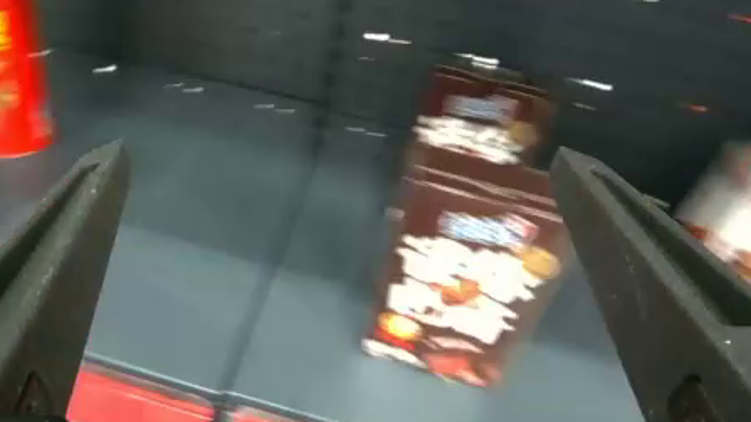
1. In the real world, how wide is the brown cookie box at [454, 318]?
Looks like 9.3 centimetres.
